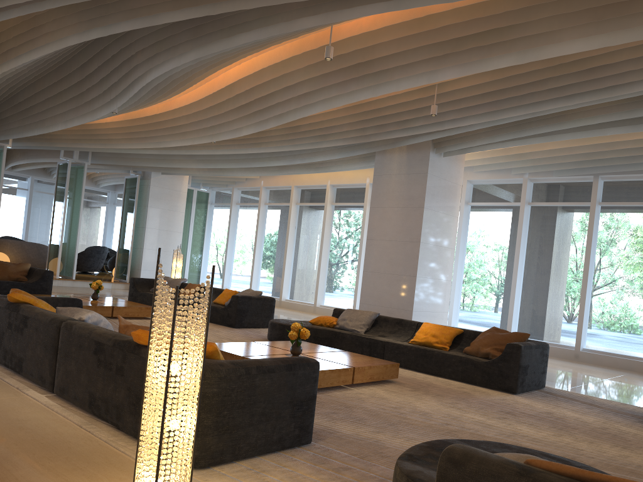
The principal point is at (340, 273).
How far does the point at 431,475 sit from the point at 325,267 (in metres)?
12.7

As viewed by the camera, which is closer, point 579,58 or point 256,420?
point 256,420

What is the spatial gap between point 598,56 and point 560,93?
0.67 m

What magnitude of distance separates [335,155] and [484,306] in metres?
4.51

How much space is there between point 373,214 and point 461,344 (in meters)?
4.03

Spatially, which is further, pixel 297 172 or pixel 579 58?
pixel 297 172

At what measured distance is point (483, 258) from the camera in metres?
12.1

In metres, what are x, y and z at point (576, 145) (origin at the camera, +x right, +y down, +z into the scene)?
(4.14, -2.23, 9.77)

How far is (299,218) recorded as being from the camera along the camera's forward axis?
628 inches

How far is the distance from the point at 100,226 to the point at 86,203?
1.07 metres

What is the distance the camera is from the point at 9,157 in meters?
18.3

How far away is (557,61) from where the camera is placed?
6416 millimetres

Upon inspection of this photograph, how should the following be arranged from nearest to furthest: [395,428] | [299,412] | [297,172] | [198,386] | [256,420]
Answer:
[198,386] → [256,420] → [299,412] → [395,428] → [297,172]

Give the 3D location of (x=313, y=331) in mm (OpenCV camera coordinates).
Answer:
(-398, 849, 8157)

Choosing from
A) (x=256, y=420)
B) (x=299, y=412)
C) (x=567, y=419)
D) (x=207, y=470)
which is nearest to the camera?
(x=207, y=470)

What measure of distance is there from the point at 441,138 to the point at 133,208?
10.4 metres

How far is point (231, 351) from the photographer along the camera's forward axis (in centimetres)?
586

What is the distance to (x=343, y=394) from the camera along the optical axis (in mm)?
5347

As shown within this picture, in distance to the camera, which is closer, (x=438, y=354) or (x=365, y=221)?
(x=438, y=354)

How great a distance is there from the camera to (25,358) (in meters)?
4.60

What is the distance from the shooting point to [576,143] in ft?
32.1

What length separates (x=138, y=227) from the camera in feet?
54.5

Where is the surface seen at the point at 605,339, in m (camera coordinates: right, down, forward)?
(4.92, 1.24, 10.34)
